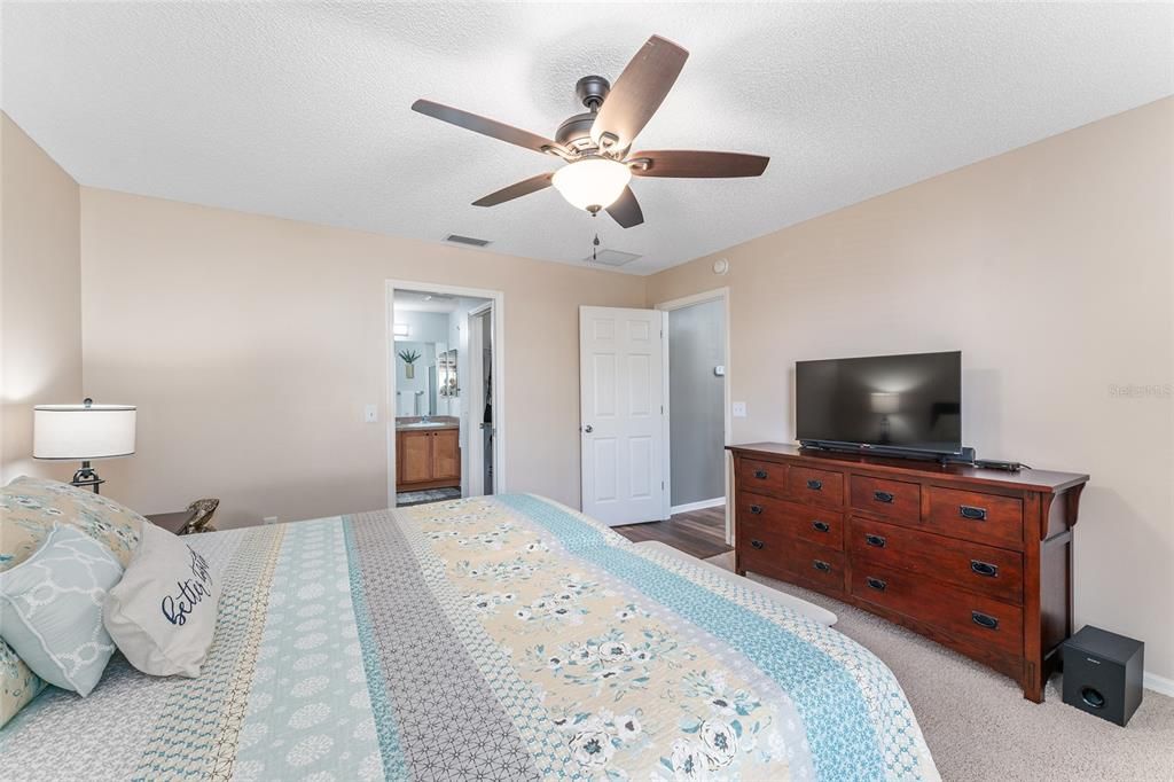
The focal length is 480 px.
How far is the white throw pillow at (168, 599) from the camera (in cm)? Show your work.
Endpoints: (194, 548), (134, 668)
True size ≈ 29.7 cm
Apparent size = √((194 − 134)² + (668 − 548)²) = 134 px
Distance from the camera = focal length × true size ÷ apparent size = 480 × 29.7 ÷ 134 = 106.4 cm
